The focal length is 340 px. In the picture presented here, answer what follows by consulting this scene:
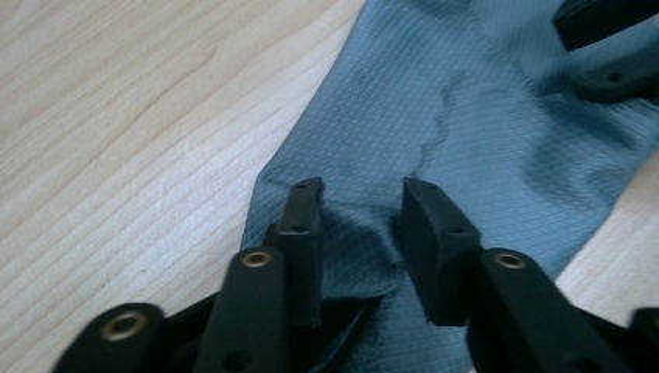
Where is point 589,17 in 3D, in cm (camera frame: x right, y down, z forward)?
(9.3, -6.0, 11.9)

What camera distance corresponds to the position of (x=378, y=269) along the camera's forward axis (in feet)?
0.338

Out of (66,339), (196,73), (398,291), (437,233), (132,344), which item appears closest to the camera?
(132,344)

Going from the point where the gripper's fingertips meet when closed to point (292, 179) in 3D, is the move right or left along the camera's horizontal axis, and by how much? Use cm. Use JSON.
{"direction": "left", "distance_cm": 2.3}

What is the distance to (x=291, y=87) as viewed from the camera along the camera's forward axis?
0.148 metres

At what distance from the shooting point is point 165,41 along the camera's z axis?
0.156 m

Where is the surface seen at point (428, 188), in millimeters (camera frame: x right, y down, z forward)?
(27, 1, 94)

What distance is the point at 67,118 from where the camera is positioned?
146 millimetres

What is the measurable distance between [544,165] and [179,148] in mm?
145

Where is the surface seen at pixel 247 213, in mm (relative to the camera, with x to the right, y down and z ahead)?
(-31, 10, 130)

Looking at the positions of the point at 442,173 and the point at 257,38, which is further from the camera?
the point at 257,38

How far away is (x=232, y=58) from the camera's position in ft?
0.501

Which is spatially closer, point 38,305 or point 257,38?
point 38,305

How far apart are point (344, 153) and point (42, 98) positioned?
5.46 inches

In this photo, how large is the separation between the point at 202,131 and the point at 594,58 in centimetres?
17.0

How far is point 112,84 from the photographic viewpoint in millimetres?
151

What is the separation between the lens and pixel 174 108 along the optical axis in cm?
14.7

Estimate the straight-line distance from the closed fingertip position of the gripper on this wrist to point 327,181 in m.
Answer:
0.015

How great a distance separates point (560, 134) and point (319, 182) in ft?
0.342

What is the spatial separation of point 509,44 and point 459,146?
6.5 centimetres

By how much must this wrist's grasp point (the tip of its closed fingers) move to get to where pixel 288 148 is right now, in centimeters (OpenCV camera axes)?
(-2.5, -2.2, 1.4)

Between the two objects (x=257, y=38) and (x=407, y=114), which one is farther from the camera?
(x=257, y=38)

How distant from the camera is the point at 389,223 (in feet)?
0.361

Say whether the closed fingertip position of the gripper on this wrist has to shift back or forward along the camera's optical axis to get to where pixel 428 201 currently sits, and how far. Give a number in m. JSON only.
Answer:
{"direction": "back", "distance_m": 0.027}

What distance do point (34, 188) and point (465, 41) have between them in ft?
0.639

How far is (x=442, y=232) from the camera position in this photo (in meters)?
0.072

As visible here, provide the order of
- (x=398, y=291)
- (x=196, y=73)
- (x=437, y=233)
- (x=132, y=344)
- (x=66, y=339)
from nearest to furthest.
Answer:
(x=132, y=344), (x=437, y=233), (x=398, y=291), (x=66, y=339), (x=196, y=73)
